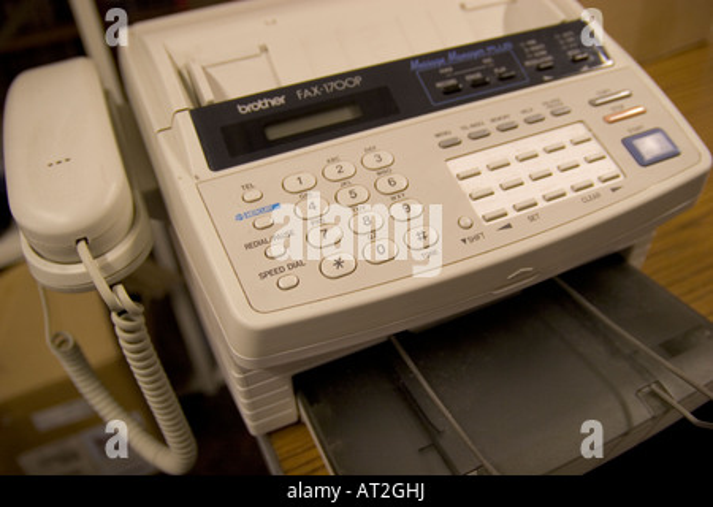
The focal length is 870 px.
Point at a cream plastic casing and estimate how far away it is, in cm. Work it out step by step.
Location: (65, 162)
Opposite edges: (49, 65), (76, 260)
Apparent size = √((76 - 49)² + (260 - 65)²) = 197 px
Actual size ≈ 10.9 cm
Depth = focal length · actual size / apparent size = 870 · 10.9 / 197 = 48.1 cm
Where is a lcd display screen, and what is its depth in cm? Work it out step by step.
Location: (312, 121)
Opposite edges: (265, 133), (360, 110)
Apparent size = √((360 - 265)² + (133 - 110)²) = 98 px
Actual size ≈ 5.5 cm
Depth = focal length · actual size / apparent size = 870 · 5.5 / 98 = 48.8 cm
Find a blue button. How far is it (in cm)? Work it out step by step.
Location: (651, 146)
Opposite edges: (625, 144), (677, 148)
Apparent size = √((677 - 625)² + (148 - 144)²) = 52 px
Actual size ≈ 2.9 cm
Depth = focal length · actual size / apparent size = 870 · 2.9 / 52 = 48.5 cm
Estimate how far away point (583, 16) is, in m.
0.540
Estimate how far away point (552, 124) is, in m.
0.489
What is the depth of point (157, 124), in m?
0.485
